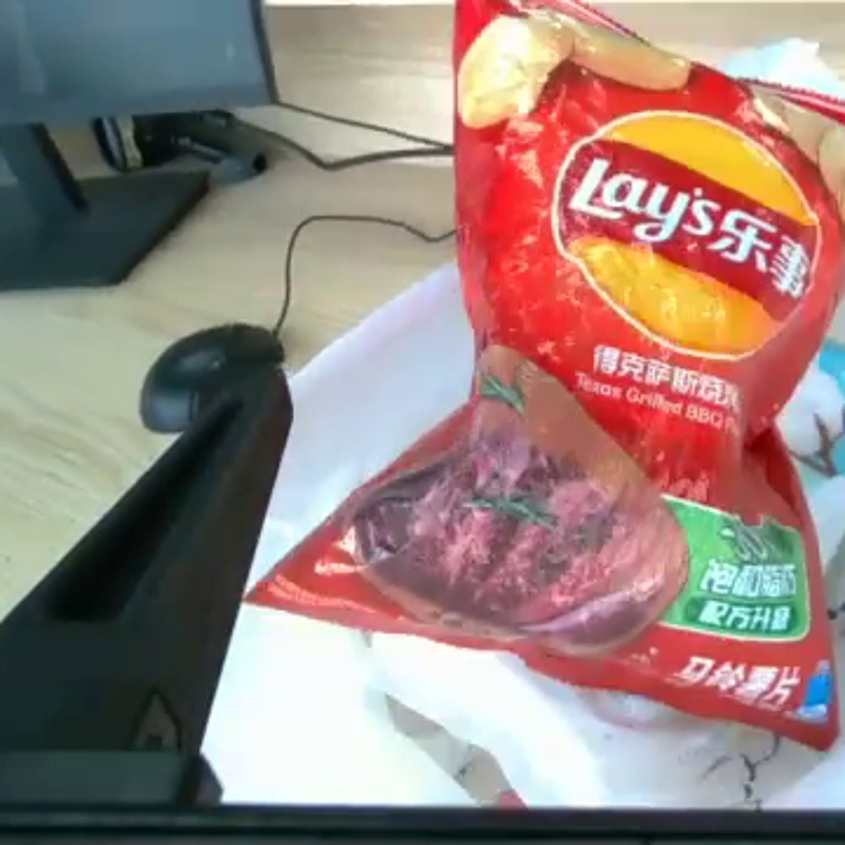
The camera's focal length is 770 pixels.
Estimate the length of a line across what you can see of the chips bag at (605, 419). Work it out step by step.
Real size ≈ 16.2 cm
Edges: (541, 670), (696, 66)
Size in the image = sqrt((696 - 541)^2 + (670 - 66)^2) = 624 px
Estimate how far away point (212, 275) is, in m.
0.571
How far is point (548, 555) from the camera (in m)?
0.179
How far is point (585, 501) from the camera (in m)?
0.184
